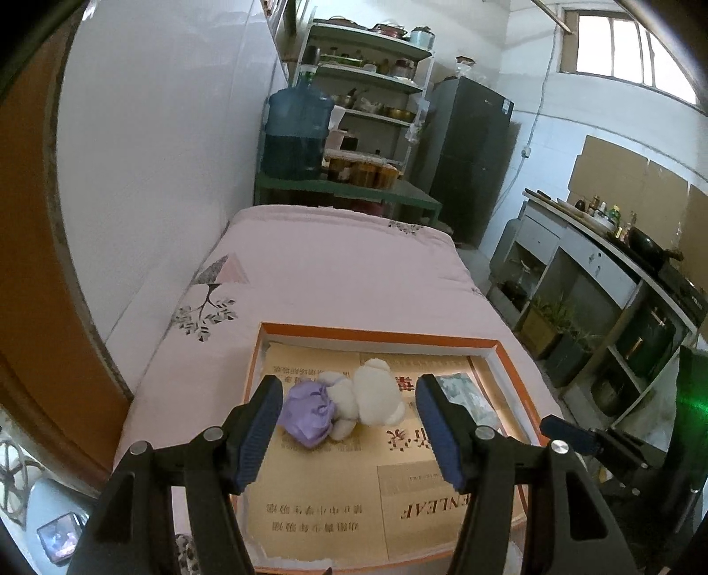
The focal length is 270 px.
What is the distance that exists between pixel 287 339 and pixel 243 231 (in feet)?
1.081

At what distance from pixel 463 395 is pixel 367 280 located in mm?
254

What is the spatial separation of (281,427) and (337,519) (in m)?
0.092

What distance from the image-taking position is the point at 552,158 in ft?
4.573

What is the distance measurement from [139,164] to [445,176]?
2.169 m

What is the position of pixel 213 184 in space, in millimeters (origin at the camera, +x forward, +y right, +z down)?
(430, -263, -239)

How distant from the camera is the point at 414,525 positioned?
16.1 centimetres

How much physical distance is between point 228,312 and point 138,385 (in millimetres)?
146

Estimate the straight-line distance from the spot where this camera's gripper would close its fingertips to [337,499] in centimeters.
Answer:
11.9

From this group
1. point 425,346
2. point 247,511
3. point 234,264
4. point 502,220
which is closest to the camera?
point 247,511

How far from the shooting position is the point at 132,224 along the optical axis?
0.621 feet

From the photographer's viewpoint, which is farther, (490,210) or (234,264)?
(490,210)

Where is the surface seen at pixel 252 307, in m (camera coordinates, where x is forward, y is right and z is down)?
(0.331, -0.126, -0.002)

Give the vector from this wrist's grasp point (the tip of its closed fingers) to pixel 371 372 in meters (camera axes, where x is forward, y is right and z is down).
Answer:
(0.095, 0.018, 0.019)

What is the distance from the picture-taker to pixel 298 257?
17.89 inches

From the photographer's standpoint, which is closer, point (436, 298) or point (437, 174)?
point (436, 298)

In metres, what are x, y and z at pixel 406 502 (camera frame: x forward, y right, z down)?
(0.176, 0.045, 0.156)

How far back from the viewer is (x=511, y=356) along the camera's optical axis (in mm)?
361

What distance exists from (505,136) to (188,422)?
2.607 metres

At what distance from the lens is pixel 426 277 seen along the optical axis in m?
0.493

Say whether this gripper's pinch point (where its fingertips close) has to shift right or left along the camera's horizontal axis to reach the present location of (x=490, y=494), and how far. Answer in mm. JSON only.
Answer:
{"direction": "right", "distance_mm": 35}

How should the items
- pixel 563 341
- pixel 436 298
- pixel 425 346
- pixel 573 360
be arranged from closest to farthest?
pixel 425 346 → pixel 436 298 → pixel 573 360 → pixel 563 341

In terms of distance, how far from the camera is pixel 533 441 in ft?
0.734

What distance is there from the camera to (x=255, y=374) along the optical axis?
23.6 centimetres

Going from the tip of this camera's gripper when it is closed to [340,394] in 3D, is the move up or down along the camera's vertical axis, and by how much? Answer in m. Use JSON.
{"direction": "down", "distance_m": 0.034}

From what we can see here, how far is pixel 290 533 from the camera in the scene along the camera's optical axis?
143 millimetres

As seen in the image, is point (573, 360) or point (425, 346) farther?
point (573, 360)
